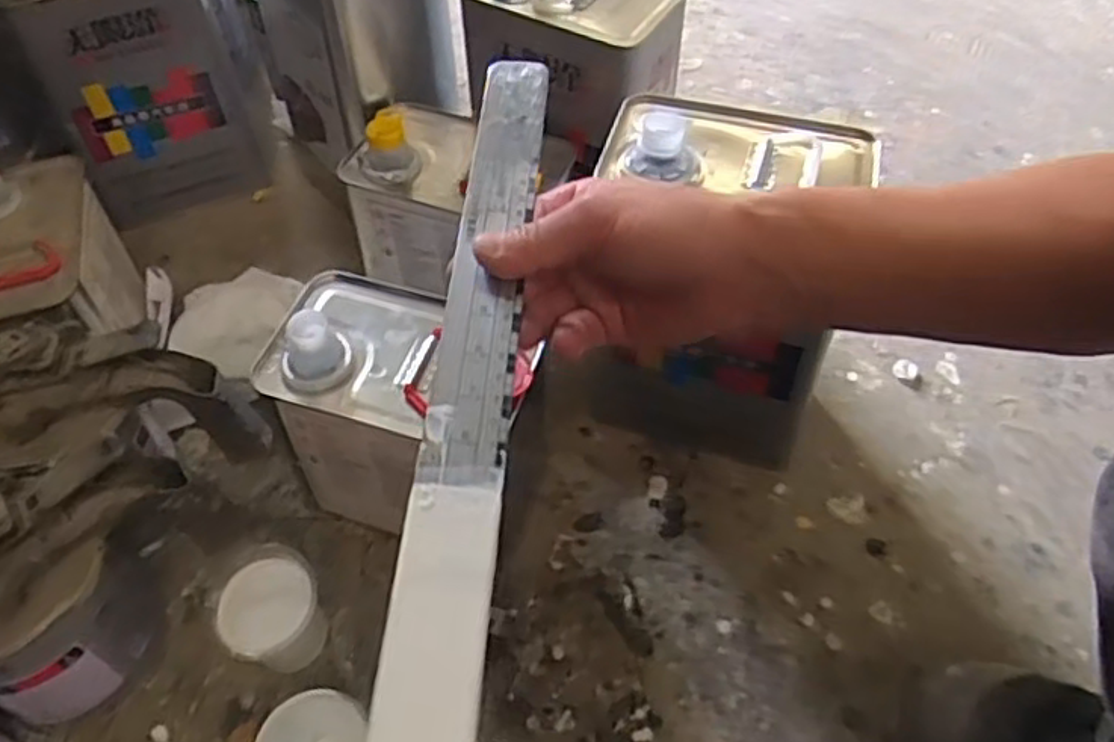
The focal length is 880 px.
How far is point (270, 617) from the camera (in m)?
0.554
